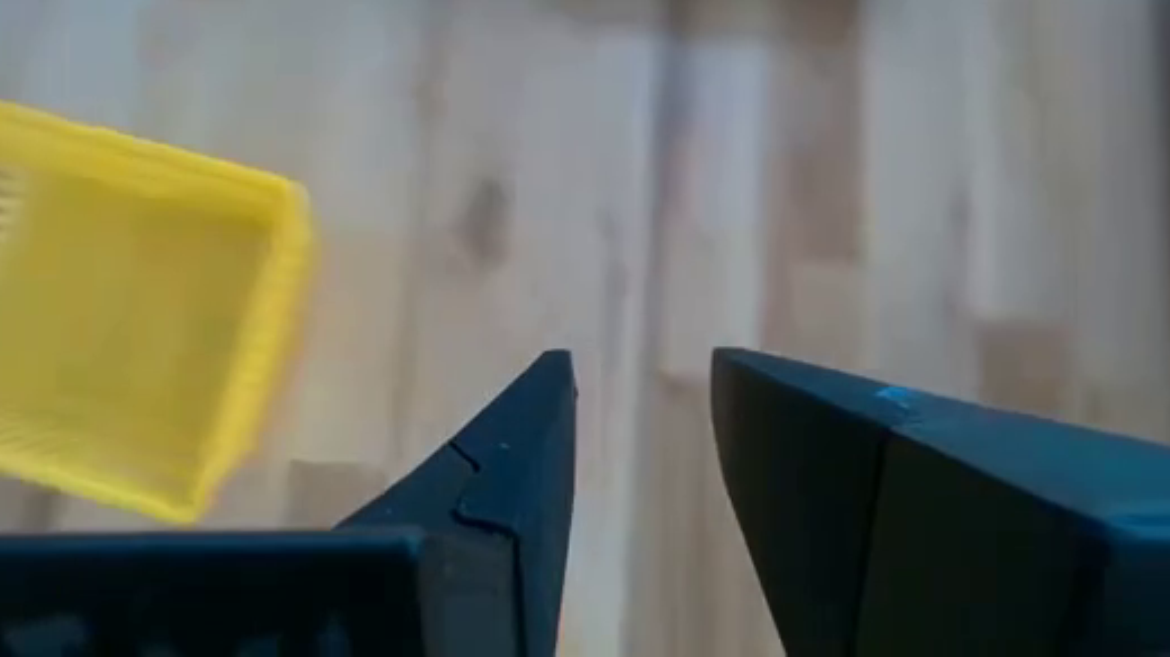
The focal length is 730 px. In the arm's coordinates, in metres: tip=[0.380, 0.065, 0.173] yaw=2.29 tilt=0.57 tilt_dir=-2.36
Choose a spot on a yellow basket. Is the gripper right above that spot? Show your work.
Yellow basket: pixel (77, 259)
Spot straight below the gripper: (620, 400)
Offset right in the image ≈ -0.220 m
Offset up in the image ≈ 0.055 m
Image right, in the arm's axes = (cos(yaw), sin(yaw)) = (cos(2.29), sin(2.29)) = (-0.659, 0.752)
Image up, in the arm's axes = (-sin(yaw), cos(yaw)) = (-0.752, -0.659)
Move = offset right * image right + offset up * image up = -0.220 * (-0.659, 0.752) + 0.055 * (-0.752, -0.659) = (0.104, -0.202) m
New position = tip + move = (0.380, 0.065) + (0.104, -0.202) = (0.484, -0.137) m
Length of the move = sqrt(0.104^2 + (-0.202)^2) = 0.227 m
Lined up (within 0.02 m)? 0.227 >= 0.02, so no
